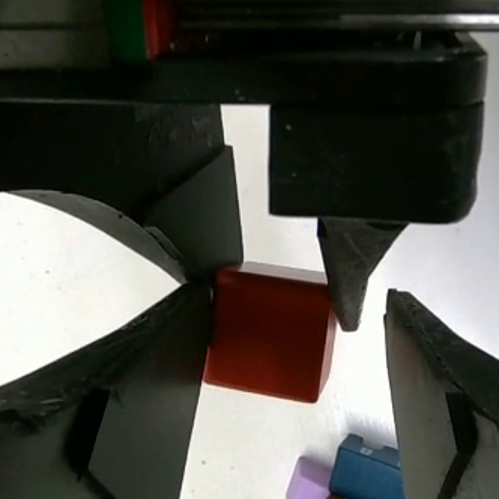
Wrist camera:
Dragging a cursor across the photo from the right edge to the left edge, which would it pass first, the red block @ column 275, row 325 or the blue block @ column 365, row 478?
the blue block
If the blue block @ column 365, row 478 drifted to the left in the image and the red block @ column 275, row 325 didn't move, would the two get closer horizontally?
yes
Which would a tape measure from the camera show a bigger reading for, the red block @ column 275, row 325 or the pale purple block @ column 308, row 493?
the pale purple block
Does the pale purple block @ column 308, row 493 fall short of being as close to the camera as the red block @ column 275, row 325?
yes
